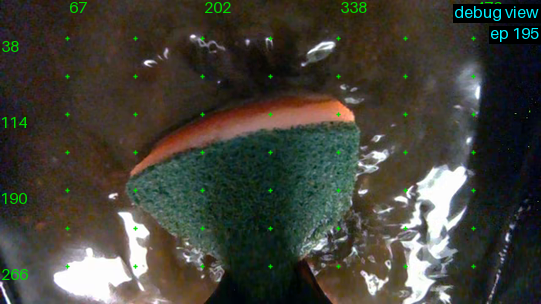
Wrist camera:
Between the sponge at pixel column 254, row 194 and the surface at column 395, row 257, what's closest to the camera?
The sponge at pixel column 254, row 194
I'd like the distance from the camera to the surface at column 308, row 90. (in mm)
82 mm
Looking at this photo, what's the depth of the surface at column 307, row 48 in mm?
78 mm
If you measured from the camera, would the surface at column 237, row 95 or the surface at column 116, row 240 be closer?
The surface at column 237, row 95
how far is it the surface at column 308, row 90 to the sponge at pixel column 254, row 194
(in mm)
35 mm
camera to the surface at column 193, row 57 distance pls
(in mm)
79 mm
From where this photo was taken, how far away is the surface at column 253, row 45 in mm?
77 mm
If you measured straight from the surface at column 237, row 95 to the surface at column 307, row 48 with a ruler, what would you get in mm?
24 mm
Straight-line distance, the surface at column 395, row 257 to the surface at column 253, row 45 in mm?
92 mm
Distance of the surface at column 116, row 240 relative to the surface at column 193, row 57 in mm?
75 mm
